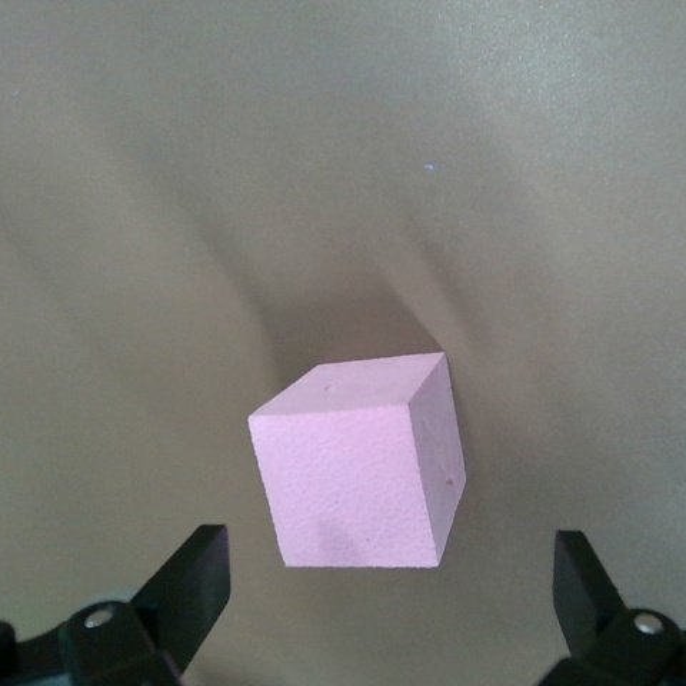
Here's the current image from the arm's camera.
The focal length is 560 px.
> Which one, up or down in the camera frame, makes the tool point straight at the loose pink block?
up
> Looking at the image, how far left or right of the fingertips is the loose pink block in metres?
0.013 to the left
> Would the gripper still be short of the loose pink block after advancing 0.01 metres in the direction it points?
yes
